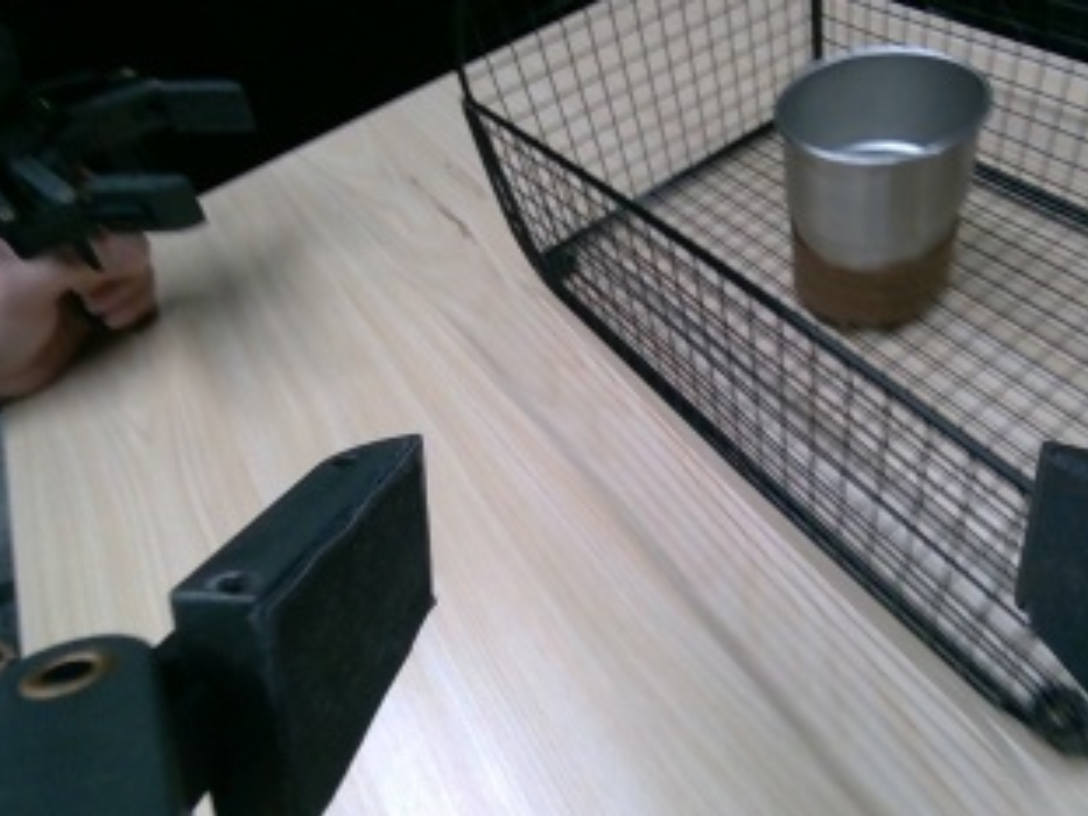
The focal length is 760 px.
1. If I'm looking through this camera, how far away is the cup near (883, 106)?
32cm
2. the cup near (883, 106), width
7cm
